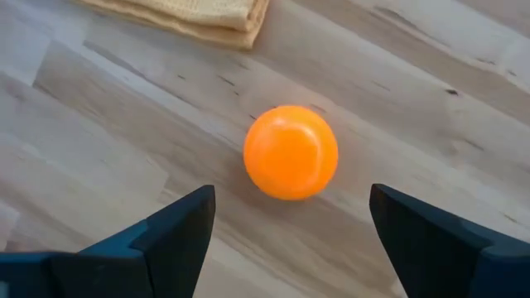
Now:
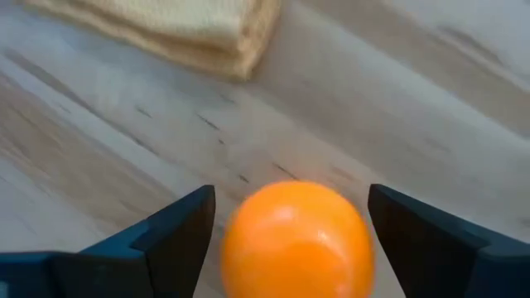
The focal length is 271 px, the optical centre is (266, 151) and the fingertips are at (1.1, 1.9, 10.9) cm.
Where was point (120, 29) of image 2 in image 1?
[168, 21]
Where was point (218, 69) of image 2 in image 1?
[232, 42]
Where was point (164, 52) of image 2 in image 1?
[195, 34]
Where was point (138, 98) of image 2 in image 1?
[178, 68]
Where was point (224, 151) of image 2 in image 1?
[238, 99]
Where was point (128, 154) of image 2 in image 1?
[173, 107]
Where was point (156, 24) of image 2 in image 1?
[191, 15]
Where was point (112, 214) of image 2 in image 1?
[163, 151]
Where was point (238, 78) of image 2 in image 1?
[245, 48]
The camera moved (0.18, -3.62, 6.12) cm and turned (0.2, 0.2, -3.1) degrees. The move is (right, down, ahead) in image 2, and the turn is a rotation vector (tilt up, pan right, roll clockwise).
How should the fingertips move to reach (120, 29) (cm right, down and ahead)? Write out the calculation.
Same point in image 1: (168, 21)
Lens distortion: small
Corrected for the turn = (168, 21) rotated by (-0.2, -0.2, 3.1) degrees = (174, 17)
Parallax in x = 174 - 120 = 54 px
Pixels from centre = 174 - 266 = -92 px
Depth = (focal length * move right - pixels from centre * move ahead) / parallax = (271 * 0.18 - (-92) * 6.12) / 54 = (48.78 - (-563.04)) / 54 = 611.82 / 54 = 11.3 cm
Right of the camera = (x - centre x) * depth / focal length = (120 - 266) * 11.3 / 271 = -6.1 cm
Down from the camera = (y - centre y) * depth / focal length = (29 - 151) * 11.3 / 271 = -5.1 cm
From the fingertips = (right, down, depth) - fingertips = (-6.1, -5.1, 11.3) - (1.1, 1.9, 10.9) = (-7.2, -7.0, 0.4) cm
Is that point where the fingertips would close? no
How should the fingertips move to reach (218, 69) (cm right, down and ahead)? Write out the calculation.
Same point in image 1: (232, 42)
Lens distortion: small
Corrected for the turn = (232, 42) rotated by (-0.2, -0.2, 3.1) degrees = (237, 41)
Parallax in y = 41 - 69 = -28 px
Pixels from centre = 41 - 151 = -110 px
Depth = (focal length * move down - pixels from centre * move ahead) / parallax = (271 * (-3.62) - (-110) * 6.12) / (-28) = (-981.02 - (-673.2)) / (-28) = -307.82 / (-28) = 11.0 cm
Right of the camera = (x - centre x) * depth / focal length = (218 - 266) * 11.0 / 271 = -1.9 cm
Down from the camera = (y - centre y) * depth / focal length = (69 - 151) * 11.0 / 271 = -3.3 cm
From the fingertips = (right, down, depth) - fingertips = (-1.9, -3.3, 11.0) - (1.1, 1.9, 10.9) = (-3.0, -5.2, 0.1) cm
Is that point where the fingertips would close? no
